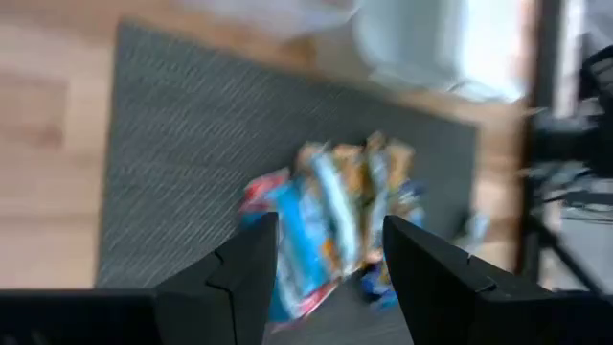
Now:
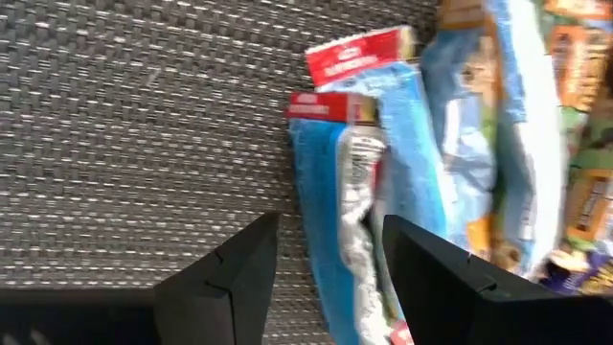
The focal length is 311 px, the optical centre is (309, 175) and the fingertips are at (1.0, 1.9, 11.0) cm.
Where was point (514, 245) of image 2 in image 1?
[341, 250]
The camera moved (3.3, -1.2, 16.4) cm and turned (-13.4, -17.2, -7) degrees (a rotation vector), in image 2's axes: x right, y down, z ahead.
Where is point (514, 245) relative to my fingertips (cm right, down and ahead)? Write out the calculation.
Match in image 1: (341, 250)
Lens distortion: small
Without the rotation = (341, 250) rotated by (13.4, 17.2, 7) degrees = (433, 188)
Disparity in x = 433 - 514 = -81 px
Pixels from centre = 433 - 309 = 124 px
Depth = (focal length · move right - pixels from centre · move ahead) / disparity = (311 · 3.3 - 124 · 16.4) / (-81) = (1026.3 - 2033.6) / (-81) = -1007.3 / (-81) = 12.4 cm
Right of the camera = (x - centre x) · depth / focal length = (514 - 309) · 12.4 / 311 = 8.2 cm
Down from the camera = (y - centre y) · depth / focal length = (245 - 175) · 12.4 / 311 = 2.8 cm
Offset = (right, down, depth) - fingertips = (8.2, 2.8, 12.4) - (1.0, 1.9, 11.0) = (7.2, 0.9, 1.4) cm
Would the fingertips close on that exact spot? no
